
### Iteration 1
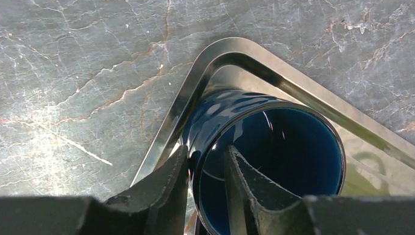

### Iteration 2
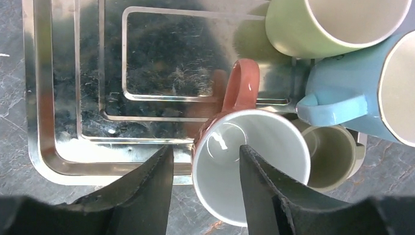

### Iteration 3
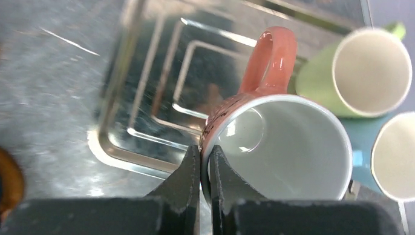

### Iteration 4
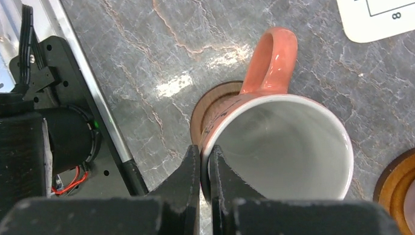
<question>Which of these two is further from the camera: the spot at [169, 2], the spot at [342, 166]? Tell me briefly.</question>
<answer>It would be the spot at [169, 2].</answer>
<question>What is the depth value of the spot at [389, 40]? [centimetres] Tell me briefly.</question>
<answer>The depth is 21.7 cm.</answer>
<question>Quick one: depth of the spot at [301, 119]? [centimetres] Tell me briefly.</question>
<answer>Depth: 15.3 cm.</answer>
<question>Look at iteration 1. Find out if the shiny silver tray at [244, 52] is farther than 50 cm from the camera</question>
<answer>No.</answer>
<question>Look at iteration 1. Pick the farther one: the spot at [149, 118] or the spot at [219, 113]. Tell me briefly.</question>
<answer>The spot at [149, 118].</answer>
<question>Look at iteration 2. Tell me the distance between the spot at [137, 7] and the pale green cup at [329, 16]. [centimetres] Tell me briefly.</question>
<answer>Roughly 18.1 cm in a straight line.</answer>
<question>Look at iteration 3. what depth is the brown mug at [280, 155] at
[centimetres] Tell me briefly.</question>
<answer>It's 18.1 cm away.</answer>
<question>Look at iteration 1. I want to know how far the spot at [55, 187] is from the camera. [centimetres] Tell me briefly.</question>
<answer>Looks like 20.2 cm.</answer>
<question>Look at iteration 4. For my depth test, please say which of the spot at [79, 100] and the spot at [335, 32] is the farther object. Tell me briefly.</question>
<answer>The spot at [79, 100] is further.</answer>
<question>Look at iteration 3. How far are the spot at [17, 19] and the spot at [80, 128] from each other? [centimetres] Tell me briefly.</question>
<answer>14.6 cm or so.</answer>
